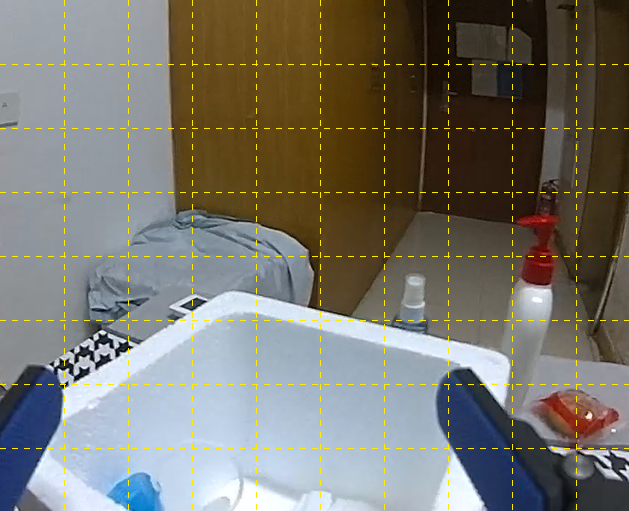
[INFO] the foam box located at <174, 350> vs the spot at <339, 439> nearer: foam box located at <174, 350>
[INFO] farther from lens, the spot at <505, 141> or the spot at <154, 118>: spot at <505, 141>
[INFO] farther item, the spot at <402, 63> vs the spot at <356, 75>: spot at <402, 63>
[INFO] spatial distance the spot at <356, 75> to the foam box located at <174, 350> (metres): 1.66
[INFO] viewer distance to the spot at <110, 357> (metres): 0.47
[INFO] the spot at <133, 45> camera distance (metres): 1.29
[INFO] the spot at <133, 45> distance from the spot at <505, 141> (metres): 3.08
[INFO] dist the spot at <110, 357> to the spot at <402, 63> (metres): 2.56
